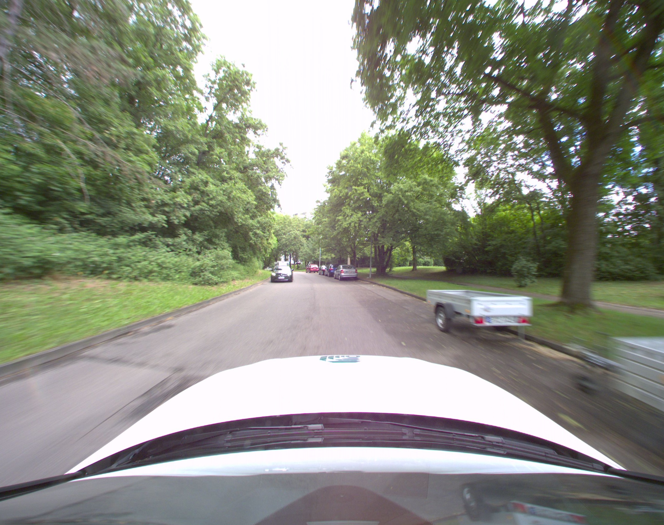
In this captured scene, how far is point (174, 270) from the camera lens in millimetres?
11628

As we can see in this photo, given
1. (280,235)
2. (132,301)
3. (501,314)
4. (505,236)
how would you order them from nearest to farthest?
1. (501,314)
2. (132,301)
3. (505,236)
4. (280,235)

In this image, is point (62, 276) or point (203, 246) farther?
point (203, 246)

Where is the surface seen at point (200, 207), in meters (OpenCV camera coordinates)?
(-7.73, -3.01, 14.07)

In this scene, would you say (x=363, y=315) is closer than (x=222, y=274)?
Yes

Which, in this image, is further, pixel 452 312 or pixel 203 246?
pixel 203 246

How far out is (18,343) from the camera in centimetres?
398

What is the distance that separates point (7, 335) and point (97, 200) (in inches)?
331

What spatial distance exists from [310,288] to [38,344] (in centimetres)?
1141

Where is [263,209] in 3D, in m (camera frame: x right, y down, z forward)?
(-7.44, -5.16, 25.27)

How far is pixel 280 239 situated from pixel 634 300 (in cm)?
6798

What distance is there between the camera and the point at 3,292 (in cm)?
526

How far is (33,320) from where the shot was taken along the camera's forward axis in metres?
4.85

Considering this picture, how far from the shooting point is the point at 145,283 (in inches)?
374

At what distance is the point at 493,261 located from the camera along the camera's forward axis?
952 inches

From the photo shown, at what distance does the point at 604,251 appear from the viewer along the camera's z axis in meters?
14.3

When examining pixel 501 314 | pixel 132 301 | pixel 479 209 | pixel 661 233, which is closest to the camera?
pixel 501 314

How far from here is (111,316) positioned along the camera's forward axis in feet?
19.4

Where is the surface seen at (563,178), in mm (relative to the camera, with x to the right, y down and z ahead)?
(6138, -2200, 6729)

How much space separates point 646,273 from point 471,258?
13.9m

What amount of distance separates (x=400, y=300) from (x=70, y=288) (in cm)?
1030

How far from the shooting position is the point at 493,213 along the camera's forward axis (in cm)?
2304

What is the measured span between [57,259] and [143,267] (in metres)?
2.98
